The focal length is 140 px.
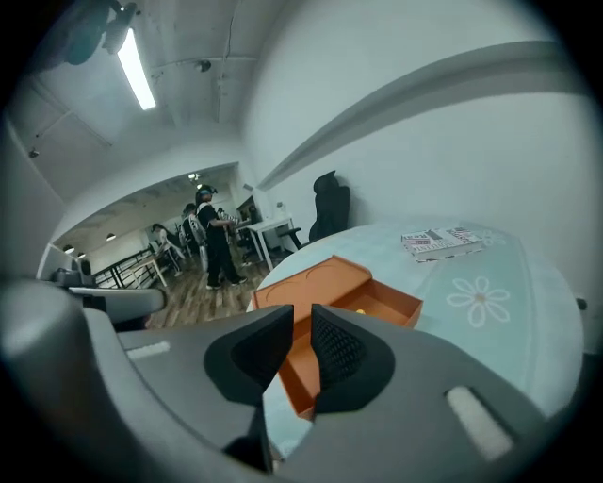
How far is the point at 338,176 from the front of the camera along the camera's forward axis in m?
1.130

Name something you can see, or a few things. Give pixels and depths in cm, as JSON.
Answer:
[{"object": "box", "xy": [382, 300], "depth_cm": 26.1}]

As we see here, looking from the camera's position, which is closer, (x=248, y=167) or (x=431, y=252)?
(x=431, y=252)

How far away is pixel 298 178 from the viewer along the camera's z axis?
1644 mm

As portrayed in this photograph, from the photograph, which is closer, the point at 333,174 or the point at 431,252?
the point at 431,252

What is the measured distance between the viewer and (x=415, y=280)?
0.299 m

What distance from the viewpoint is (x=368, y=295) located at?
291mm

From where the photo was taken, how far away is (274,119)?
4.295 ft

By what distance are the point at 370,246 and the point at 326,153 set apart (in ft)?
3.187

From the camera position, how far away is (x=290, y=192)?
6.317 ft

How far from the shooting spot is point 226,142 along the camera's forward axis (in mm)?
2385

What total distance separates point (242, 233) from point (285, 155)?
224.4cm

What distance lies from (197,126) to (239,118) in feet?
2.935

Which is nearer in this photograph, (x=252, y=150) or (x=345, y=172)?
(x=345, y=172)

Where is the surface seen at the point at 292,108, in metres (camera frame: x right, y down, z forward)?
(-0.085, -1.173, 1.016)

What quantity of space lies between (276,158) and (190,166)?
1.929m

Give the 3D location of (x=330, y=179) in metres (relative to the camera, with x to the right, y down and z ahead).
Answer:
(0.223, -0.464, 1.069)

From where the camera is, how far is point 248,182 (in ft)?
8.897
